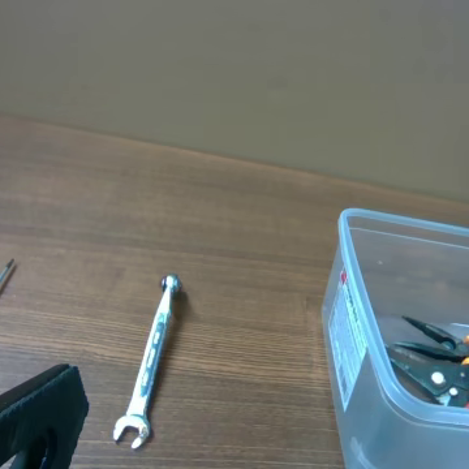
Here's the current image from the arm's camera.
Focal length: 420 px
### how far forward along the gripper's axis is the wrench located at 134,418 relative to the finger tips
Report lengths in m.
0.104 m

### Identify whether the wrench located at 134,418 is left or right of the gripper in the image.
left

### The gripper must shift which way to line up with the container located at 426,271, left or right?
right

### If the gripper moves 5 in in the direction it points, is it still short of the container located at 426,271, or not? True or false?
true

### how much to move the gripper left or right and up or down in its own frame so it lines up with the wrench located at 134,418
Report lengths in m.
left by 0.090 m and down by 0.134 m

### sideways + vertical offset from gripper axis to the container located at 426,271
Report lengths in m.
right by 0.119 m and down by 0.115 m

